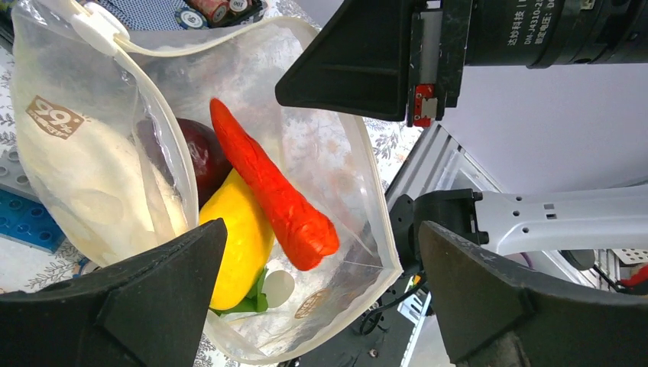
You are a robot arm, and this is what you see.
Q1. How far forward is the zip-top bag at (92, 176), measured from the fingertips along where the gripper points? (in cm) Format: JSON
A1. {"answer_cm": 3.4}

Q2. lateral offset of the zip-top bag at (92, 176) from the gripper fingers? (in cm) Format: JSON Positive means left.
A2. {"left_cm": 12.2}

